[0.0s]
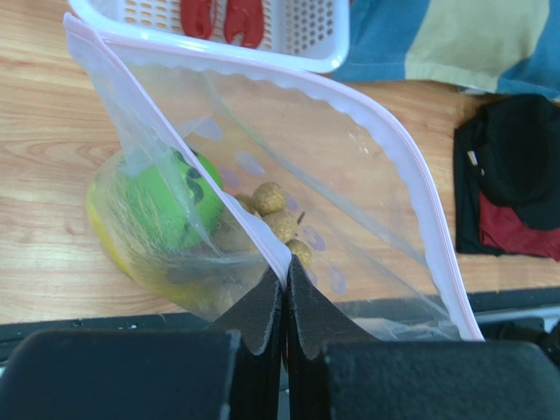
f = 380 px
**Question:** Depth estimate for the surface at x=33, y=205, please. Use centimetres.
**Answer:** 37.0

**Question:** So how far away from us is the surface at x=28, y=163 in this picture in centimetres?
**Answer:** 37.0

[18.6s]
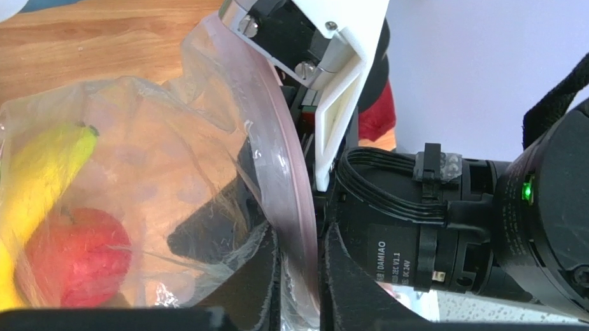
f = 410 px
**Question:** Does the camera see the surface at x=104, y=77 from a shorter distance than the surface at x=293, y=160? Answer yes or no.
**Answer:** No.

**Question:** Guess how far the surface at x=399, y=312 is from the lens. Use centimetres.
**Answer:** 7.5

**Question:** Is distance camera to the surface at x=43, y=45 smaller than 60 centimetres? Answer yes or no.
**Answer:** Yes.

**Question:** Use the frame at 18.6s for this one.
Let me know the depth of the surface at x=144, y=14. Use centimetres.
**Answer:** 40.5

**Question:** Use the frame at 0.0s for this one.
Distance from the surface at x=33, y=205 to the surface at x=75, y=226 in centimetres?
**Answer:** 4.2

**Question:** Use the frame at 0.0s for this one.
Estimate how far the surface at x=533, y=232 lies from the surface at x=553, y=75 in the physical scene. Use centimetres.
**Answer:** 25.8

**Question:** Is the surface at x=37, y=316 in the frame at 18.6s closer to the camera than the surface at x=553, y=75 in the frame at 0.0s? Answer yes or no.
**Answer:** Yes.

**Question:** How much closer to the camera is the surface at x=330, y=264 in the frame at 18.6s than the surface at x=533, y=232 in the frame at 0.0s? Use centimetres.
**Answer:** 54.1

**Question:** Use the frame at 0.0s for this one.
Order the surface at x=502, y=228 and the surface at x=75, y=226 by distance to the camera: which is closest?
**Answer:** surface at x=75, y=226

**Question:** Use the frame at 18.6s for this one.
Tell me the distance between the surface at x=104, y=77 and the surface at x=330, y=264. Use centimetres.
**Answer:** 34.4

